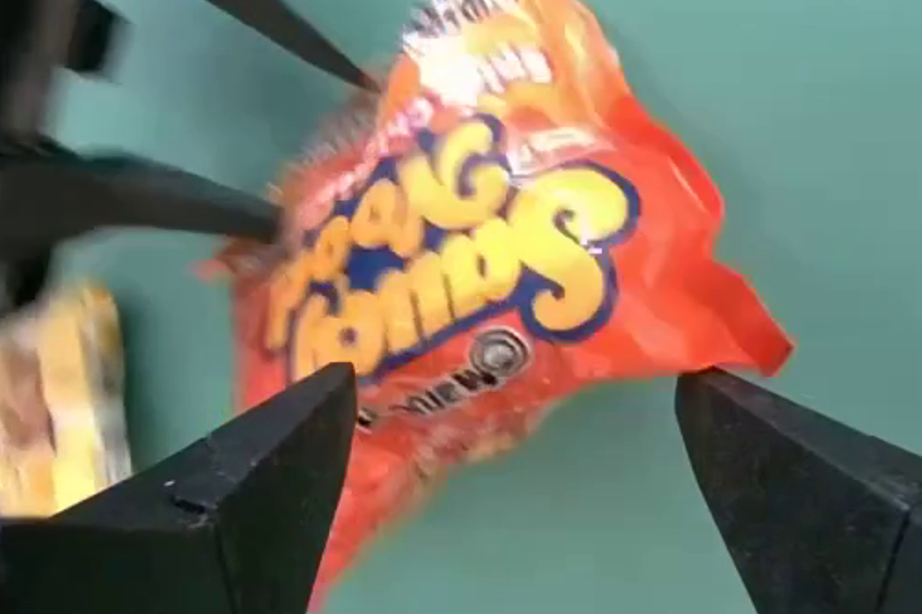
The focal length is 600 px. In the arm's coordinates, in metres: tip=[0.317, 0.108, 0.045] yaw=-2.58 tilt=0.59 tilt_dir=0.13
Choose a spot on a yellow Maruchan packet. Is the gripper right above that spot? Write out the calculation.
Yellow Maruchan packet: at (32, 453)
Going straight down, the gripper lands at: (536, 395)
Error right in the image ≈ -0.181 m
Error up in the image ≈ -0.046 m
Image right, in the arm's axes = (cos(yaw), sin(yaw)) = (cos(-2.58), sin(-2.58)) = (-0.846, -0.533)
Image up, in the arm's axes = (-sin(yaw), cos(yaw)) = (0.533, -0.846)
Move = error right × image right + error up × image up = -0.181 × (-0.846, -0.533) + (-0.046) × (0.533, -0.846) = (0.129, 0.135) m
Goal = tip + move = (0.317, 0.108) + (0.129, 0.135) = (0.446, 0.243) m
Length of the move = √(0.129² + 0.135²) = 0.187 m
Lined up (within 0.02 m)? 0.187 ≥ 0.02, so no
